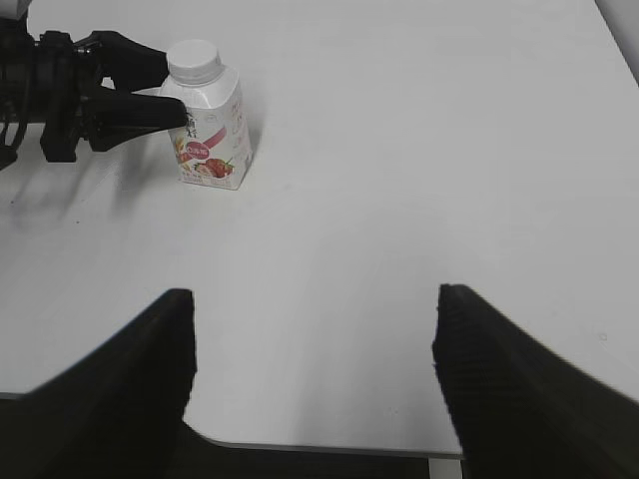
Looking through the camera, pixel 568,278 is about 15.3 in away.
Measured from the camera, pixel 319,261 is 15.9 in away.
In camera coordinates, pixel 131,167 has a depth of 18.6 in.
